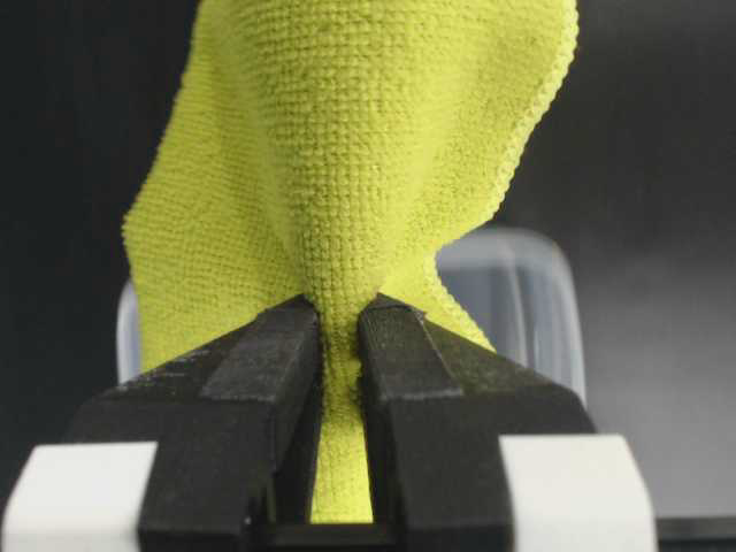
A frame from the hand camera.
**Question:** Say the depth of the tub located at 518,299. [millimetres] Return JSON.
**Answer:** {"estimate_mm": 371}

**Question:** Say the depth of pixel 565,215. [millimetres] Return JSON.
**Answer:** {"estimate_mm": 366}

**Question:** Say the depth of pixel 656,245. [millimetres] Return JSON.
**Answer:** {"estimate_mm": 367}

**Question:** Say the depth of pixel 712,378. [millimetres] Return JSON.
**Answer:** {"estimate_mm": 375}

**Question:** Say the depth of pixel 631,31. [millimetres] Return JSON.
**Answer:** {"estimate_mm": 349}

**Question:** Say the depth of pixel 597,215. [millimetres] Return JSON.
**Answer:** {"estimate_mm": 365}

